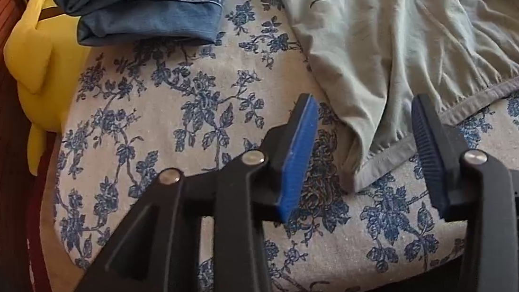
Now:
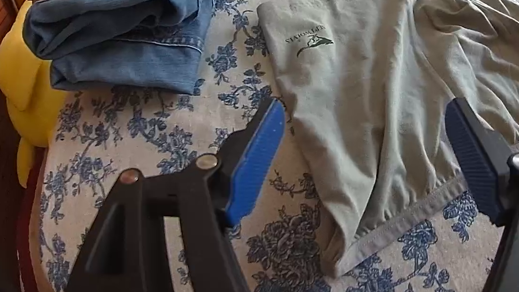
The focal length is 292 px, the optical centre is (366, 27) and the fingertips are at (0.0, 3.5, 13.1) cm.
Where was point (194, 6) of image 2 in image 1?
out of view
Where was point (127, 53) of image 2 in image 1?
[153, 8]
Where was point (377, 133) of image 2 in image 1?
[386, 64]
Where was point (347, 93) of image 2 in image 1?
[356, 36]
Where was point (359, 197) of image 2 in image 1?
[373, 112]
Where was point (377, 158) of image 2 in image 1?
[387, 84]
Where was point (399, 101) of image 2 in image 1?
[404, 41]
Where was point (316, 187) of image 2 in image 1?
[332, 109]
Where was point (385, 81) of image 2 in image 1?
[391, 24]
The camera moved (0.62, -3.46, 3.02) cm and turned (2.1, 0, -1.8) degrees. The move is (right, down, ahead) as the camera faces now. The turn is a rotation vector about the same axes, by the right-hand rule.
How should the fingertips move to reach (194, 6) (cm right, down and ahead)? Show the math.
In image 1: out of view, so can't triangulate
Estimated depth: about 18.6 cm
Right of the camera: about -12.6 cm
Down from the camera: about -1.5 cm
Offset = (right, down, depth) - fingertips = (-12.6, -1.5, 18.6) - (0.0, 3.5, 13.1) = (-12.6, -5.0, 5.5) cm
If I closed now, would that point be between the fingertips? no
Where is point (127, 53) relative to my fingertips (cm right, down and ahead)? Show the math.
In image 1: (153, 8)
Lens distortion: too large to triangulate
Estimated depth: about 16.8 cm
Right of the camera: about -18.6 cm
Down from the camera: about 2.1 cm
Offset = (right, down, depth) - fingertips = (-18.6, 2.1, 16.8) - (0.0, 3.5, 13.1) = (-18.6, -1.4, 3.7) cm
If I closed now, would that point be between the fingertips? no
